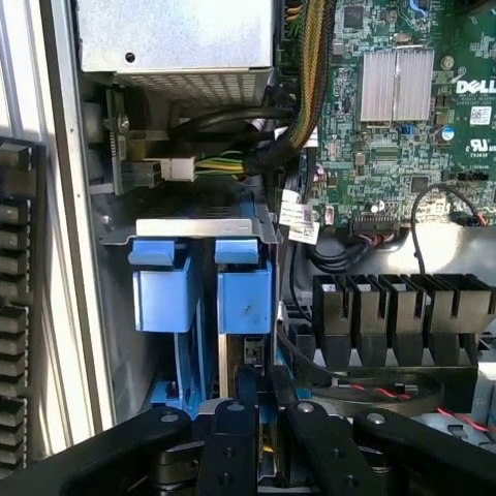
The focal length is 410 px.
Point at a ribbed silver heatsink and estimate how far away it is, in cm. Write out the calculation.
Position in the image: (398, 76)
Opposite edges: (397, 50), (397, 120)
Size in pixels = 120 - 50 = 70 px
Real size ≈ 4.3 cm
Depth = focal length × real size / size in pixels = 410 × 4.3 / 70 = 25.2 cm
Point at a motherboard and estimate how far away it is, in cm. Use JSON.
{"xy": [443, 93], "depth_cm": 26.7}
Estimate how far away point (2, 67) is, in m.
0.295
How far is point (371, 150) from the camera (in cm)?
27.9
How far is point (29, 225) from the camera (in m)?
0.302
